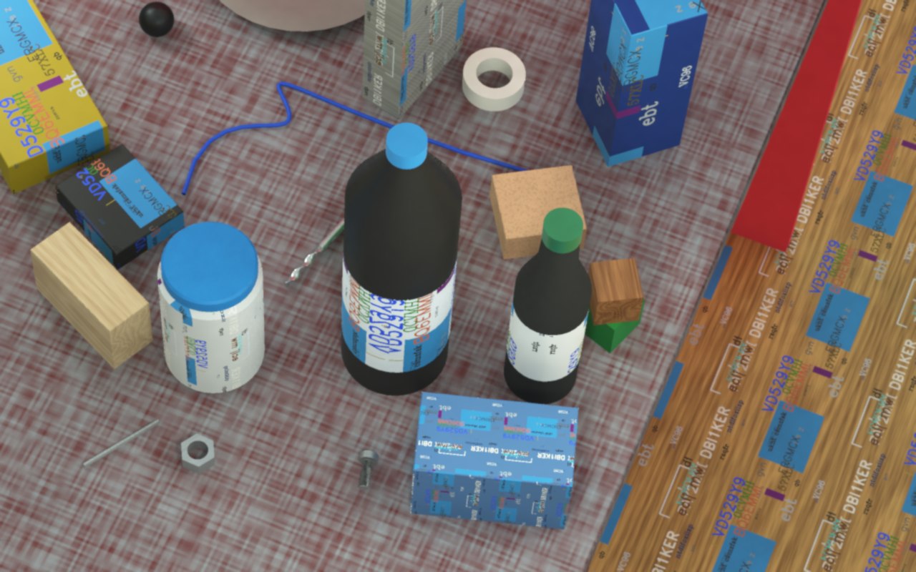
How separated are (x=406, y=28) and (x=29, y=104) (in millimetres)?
328

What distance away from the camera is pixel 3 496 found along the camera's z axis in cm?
214.1

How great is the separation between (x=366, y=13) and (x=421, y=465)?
0.399m

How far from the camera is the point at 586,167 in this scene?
2325 mm

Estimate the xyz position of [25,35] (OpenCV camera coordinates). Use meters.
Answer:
(-0.370, -0.214, 2.315)

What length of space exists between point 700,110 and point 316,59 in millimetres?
338

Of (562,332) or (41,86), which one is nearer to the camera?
(562,332)

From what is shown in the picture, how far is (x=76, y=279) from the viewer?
2171 mm

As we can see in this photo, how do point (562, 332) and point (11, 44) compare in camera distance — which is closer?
point (562, 332)

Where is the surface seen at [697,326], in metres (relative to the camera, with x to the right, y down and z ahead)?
(0.280, 0.047, 3.170)

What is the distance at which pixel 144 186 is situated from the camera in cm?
226.3

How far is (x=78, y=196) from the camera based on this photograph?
2255 mm

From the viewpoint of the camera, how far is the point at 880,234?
3247 mm

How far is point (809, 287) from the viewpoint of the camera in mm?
3205

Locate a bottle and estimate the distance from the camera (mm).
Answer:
(549,314), 2083 mm

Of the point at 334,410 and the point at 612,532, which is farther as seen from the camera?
the point at 612,532

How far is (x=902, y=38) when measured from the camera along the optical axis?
11.139ft

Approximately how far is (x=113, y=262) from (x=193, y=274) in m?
0.183

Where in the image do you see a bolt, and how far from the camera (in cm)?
(368, 464), 215.9 cm
